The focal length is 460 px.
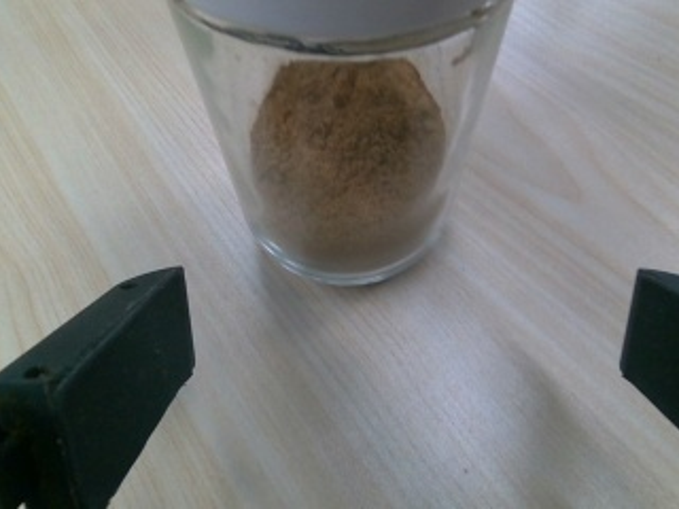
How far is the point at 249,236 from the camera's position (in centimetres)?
10.1

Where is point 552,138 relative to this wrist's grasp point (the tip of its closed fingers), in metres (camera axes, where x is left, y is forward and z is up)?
(-0.039, 0.001, 0.036)

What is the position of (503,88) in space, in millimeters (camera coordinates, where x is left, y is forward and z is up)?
(-45, 123, 45)

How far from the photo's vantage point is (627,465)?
75 millimetres

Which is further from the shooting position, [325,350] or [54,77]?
[54,77]

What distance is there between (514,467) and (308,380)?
0.038 metres

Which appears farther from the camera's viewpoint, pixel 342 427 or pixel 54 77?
pixel 54 77

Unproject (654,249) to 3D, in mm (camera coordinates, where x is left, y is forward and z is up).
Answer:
(-68, 96, 1)

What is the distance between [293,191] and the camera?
0.073 meters

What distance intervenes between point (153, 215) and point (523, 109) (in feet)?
0.313

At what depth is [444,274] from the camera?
95mm

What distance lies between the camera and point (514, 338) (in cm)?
8.7

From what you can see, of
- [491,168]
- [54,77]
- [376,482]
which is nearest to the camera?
[376,482]

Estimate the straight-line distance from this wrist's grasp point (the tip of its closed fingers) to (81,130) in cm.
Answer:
8.9

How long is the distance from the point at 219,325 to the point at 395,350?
34mm

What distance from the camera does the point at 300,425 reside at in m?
0.081

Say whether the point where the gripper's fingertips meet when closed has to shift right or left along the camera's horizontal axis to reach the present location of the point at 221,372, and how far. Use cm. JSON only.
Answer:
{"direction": "left", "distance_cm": 3.6}

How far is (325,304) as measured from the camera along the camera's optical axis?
0.303 feet

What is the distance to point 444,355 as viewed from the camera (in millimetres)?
86

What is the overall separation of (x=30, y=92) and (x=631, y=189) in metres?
0.155

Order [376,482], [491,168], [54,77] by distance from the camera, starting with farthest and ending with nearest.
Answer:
[54,77] → [491,168] → [376,482]

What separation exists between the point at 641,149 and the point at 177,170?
0.374 ft

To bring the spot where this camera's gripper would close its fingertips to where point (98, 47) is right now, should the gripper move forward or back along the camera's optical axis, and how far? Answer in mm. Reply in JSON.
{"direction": "forward", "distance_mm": 25}

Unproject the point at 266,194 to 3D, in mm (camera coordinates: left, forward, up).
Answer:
(12, 77, 10)

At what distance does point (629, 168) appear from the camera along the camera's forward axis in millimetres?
107

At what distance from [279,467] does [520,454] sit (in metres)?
0.041

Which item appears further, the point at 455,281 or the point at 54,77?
the point at 54,77
